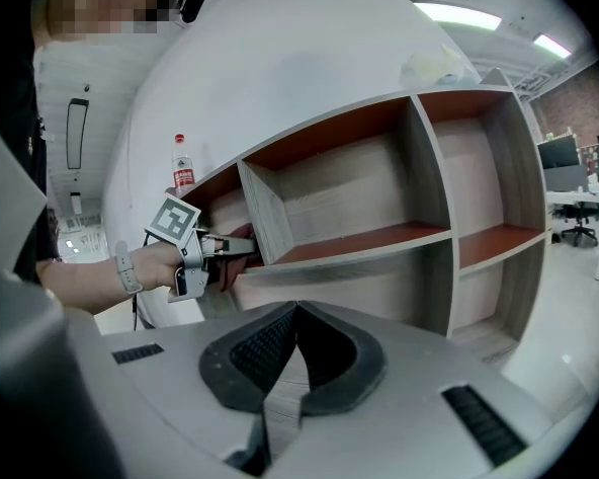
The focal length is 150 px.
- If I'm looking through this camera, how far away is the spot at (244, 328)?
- 0.069 metres
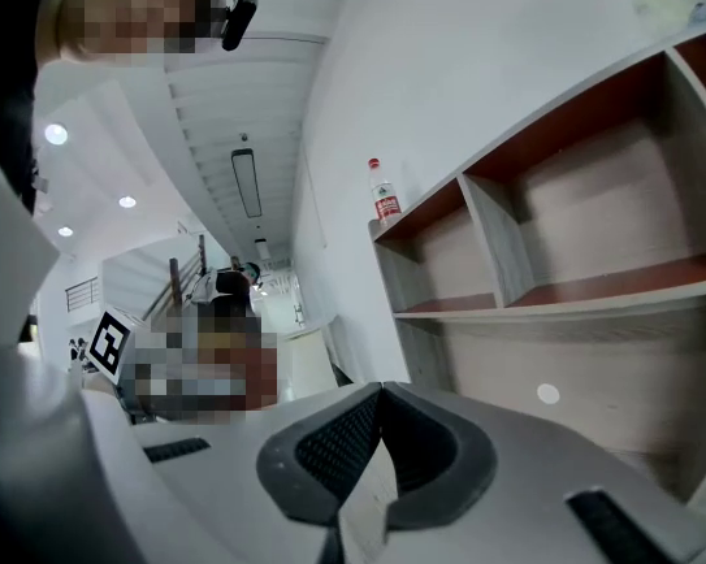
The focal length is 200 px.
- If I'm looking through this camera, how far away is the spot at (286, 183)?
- 2.481 metres
